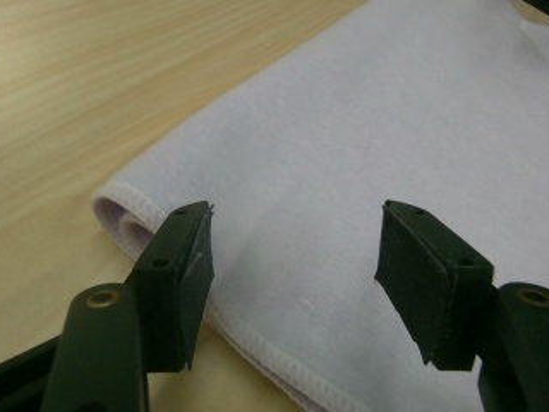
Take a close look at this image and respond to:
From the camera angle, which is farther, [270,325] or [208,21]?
[208,21]

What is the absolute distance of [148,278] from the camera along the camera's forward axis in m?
0.071

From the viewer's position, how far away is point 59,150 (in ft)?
0.484

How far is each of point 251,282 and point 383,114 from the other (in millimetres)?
136

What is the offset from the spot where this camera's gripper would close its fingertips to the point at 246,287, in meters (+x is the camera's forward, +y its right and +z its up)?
(0.009, -0.015, -0.019)

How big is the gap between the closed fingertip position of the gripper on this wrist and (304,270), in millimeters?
30

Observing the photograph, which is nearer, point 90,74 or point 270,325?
point 270,325

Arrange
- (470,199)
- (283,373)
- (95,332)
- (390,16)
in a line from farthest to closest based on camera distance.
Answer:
(390,16) → (470,199) → (283,373) → (95,332)

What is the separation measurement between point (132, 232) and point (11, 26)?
139 millimetres

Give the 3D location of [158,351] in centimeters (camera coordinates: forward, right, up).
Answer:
(7.3, -2.3, -2.9)

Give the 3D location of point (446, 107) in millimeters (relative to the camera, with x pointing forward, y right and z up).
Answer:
(234, 107, 61)

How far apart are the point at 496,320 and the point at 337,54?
0.631ft

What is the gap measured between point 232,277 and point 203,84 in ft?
0.369

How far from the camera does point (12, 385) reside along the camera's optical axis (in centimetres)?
6.1

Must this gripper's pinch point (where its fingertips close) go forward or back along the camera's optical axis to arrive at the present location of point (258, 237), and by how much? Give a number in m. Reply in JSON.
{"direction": "forward", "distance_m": 0.029}

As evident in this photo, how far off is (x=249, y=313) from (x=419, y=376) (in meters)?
0.060

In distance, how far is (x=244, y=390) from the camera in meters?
0.121

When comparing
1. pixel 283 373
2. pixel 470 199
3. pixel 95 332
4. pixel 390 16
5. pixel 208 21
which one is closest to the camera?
pixel 95 332

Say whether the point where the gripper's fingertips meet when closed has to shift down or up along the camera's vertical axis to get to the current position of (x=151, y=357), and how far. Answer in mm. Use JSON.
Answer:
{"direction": "down", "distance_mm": 23}

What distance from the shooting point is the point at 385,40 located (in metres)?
0.249

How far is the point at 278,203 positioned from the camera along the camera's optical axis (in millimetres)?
161

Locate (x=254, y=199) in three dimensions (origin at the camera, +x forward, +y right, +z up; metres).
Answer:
(0.156, -0.008, 0.002)

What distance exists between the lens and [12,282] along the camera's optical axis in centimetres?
11.8

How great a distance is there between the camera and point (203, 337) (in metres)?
0.113

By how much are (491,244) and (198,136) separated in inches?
5.82

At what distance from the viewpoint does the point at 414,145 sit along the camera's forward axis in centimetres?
20.8

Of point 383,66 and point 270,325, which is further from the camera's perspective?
point 383,66
